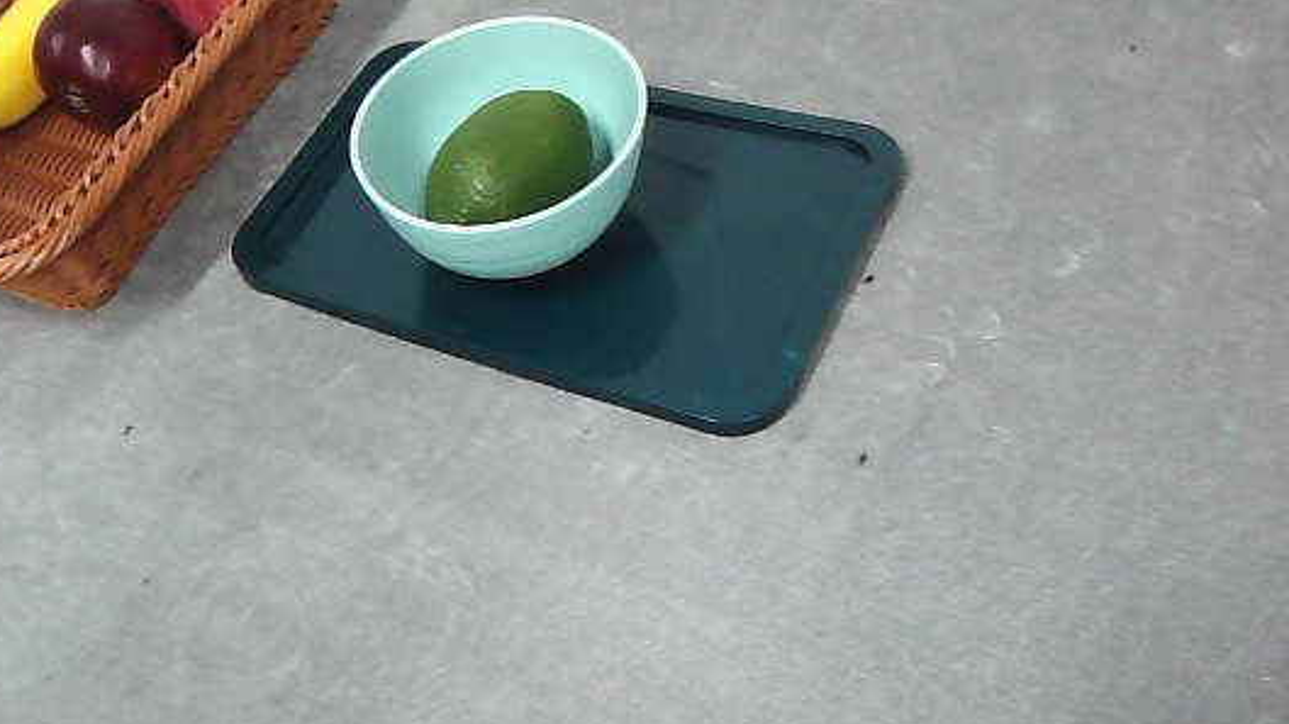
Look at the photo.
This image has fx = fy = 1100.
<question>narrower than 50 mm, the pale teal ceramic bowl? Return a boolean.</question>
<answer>False</answer>
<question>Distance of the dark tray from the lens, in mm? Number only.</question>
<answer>453</answer>
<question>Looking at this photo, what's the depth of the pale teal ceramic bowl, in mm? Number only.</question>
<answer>459</answer>
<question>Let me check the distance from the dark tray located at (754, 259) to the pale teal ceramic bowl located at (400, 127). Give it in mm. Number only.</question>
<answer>157</answer>
